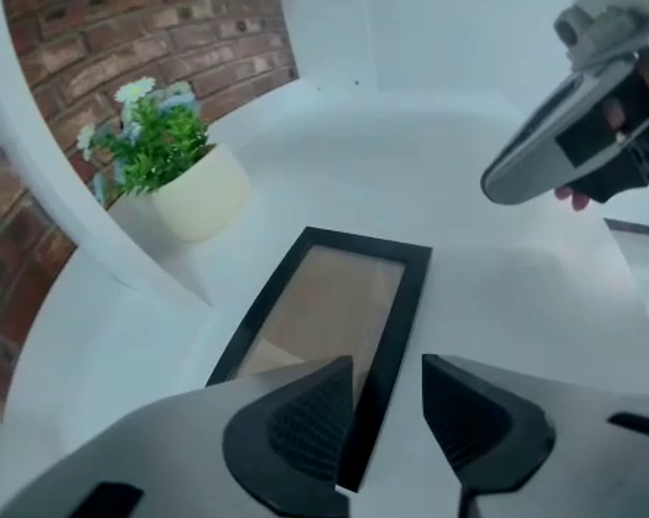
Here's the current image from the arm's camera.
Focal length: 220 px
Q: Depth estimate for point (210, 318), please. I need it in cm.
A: 18.2 cm.
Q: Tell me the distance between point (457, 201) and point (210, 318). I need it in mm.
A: 249 mm.
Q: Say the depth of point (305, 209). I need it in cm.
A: 23.6 cm.
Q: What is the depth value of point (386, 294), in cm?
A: 13.8 cm.
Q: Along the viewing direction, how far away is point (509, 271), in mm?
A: 126 mm.
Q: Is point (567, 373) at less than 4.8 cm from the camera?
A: No.
